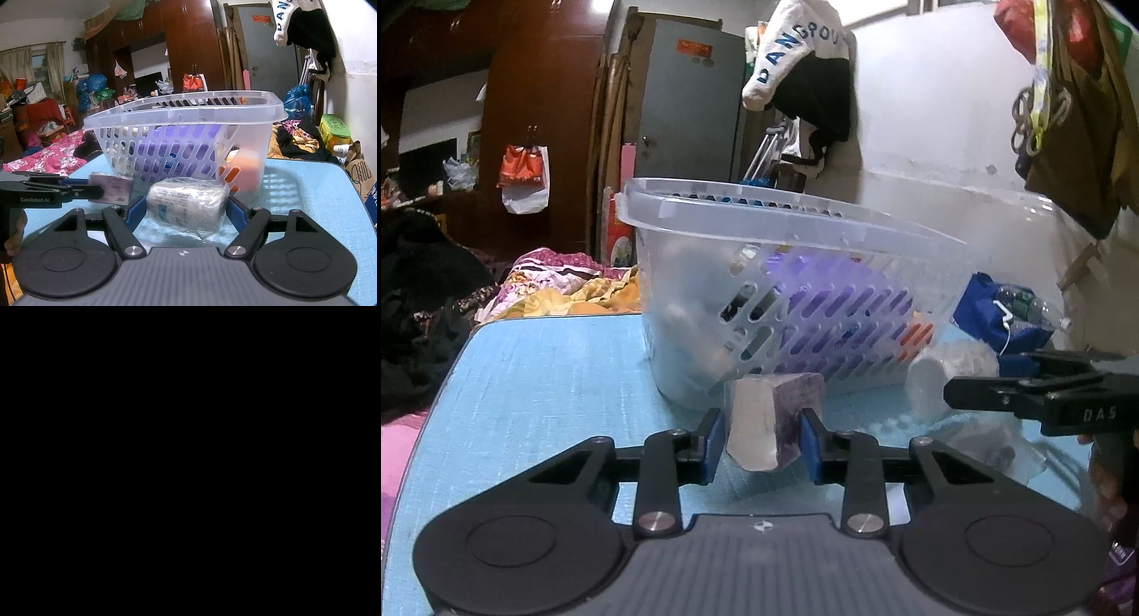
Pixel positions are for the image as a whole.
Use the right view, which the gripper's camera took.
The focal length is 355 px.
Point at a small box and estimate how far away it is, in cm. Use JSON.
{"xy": [774, 422], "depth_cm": 15.0}
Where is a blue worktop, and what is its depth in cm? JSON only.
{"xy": [547, 379], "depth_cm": 21.3}
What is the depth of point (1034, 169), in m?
0.43
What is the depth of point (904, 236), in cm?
18.9
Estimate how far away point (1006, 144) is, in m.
0.66
